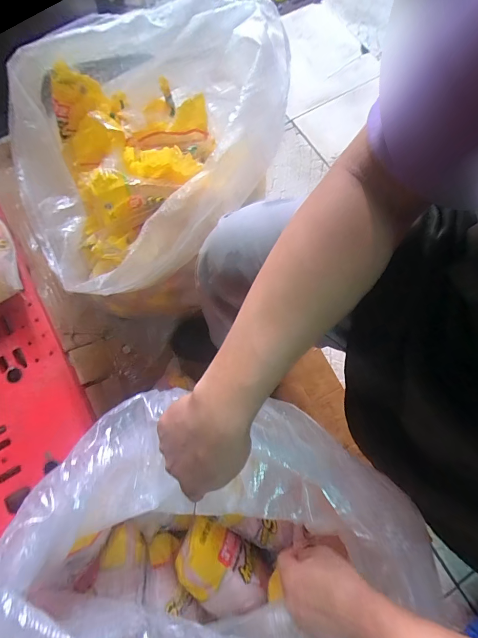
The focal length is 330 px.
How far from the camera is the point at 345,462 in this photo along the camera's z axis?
0.413 m

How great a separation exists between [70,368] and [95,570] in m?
0.398

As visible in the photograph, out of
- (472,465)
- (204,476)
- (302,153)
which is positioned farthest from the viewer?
(302,153)

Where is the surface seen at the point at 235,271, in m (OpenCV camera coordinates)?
(-0.003, -0.048, 0.325)

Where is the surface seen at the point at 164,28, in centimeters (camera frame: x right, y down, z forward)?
(-11.6, -45.4, 50.0)

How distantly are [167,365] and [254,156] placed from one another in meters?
0.525

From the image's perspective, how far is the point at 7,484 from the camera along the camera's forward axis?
0.667 metres

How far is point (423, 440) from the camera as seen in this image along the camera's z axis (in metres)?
0.357

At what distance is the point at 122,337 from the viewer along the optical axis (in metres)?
0.842

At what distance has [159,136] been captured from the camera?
54.8cm

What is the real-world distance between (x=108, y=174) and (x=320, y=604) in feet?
1.895

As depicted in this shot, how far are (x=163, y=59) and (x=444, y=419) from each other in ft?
2.194

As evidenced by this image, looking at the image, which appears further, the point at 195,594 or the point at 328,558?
the point at 195,594

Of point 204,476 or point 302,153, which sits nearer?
point 204,476

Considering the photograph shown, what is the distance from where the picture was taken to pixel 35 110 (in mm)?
466

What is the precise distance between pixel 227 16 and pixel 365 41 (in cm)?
104.0

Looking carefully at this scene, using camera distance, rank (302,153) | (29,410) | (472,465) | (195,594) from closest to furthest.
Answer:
1. (472,465)
2. (195,594)
3. (29,410)
4. (302,153)

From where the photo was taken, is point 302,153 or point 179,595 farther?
point 302,153

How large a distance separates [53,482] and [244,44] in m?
0.661

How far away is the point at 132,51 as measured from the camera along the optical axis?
52.5cm

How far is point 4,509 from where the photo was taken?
65.7cm

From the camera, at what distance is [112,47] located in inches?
19.51

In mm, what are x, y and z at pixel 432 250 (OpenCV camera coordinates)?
(186, -66, 316)
